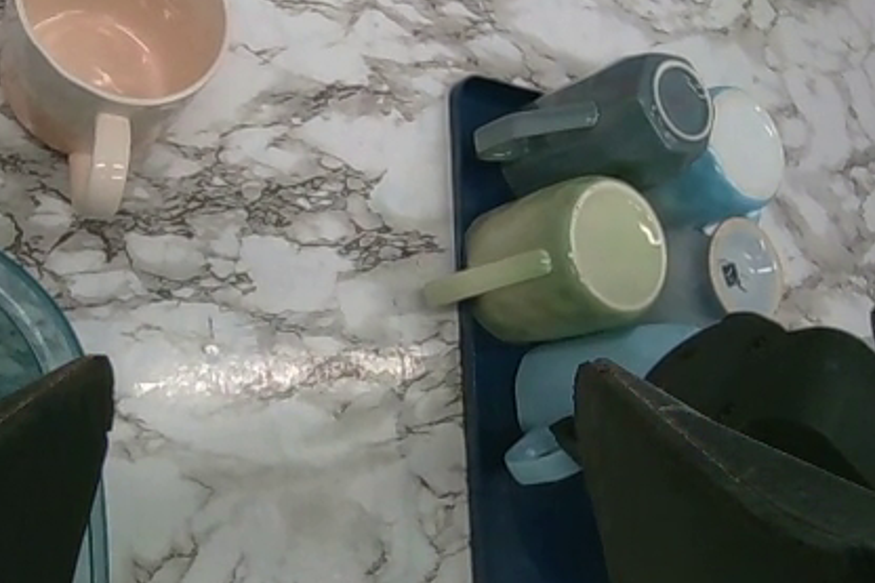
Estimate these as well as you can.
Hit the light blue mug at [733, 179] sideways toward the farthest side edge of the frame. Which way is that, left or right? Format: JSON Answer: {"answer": "left"}
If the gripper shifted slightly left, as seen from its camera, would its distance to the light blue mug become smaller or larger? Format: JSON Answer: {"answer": "larger"}
